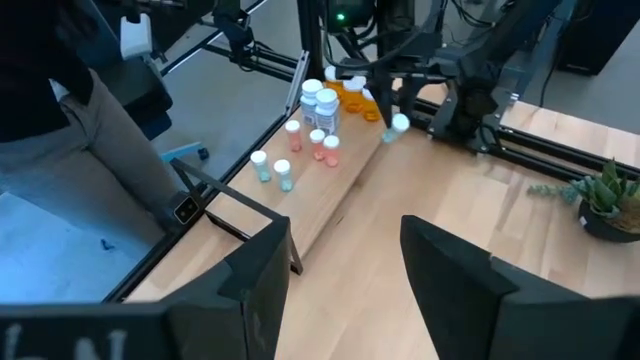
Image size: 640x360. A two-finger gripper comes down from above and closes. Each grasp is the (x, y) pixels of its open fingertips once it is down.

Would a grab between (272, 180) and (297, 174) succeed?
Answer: Yes

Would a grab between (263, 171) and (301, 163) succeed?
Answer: No

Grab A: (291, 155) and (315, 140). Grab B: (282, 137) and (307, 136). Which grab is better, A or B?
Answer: B

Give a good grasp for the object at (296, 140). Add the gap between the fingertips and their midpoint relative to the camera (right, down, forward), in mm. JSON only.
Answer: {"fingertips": [[282, 138], [305, 134]], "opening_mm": 45, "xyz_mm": [-47, -80, 616]}

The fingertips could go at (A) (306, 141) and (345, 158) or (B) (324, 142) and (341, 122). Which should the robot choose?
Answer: A

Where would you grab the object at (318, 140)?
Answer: [[305, 145], [346, 153]]

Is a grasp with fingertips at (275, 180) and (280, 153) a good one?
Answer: No

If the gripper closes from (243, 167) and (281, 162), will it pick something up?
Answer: Yes

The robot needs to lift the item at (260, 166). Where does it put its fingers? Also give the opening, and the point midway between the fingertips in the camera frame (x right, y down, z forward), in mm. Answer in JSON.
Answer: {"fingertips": [[249, 171], [274, 164]], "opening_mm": 46, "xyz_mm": [-102, -19, 576]}

